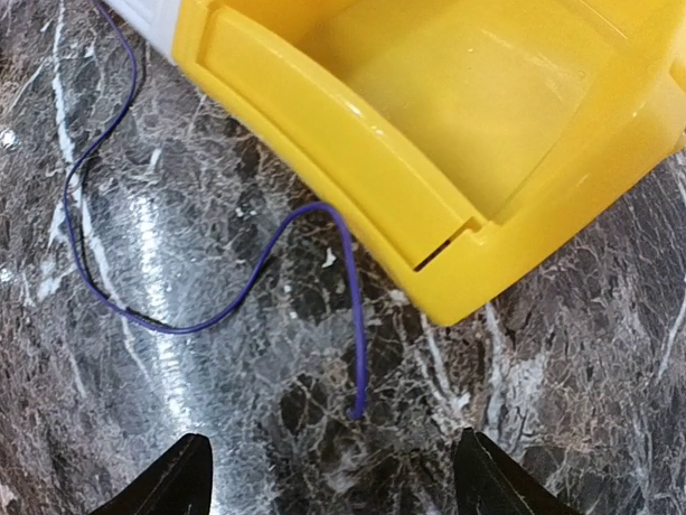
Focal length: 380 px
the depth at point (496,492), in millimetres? ~67 millimetres
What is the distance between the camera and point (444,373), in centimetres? ~11.5 centimetres
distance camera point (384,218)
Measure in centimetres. ~8.7 centimetres
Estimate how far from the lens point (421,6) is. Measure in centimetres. ~13.5 centimetres
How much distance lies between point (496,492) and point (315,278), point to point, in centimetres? ~8.2 centimetres
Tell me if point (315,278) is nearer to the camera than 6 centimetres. no
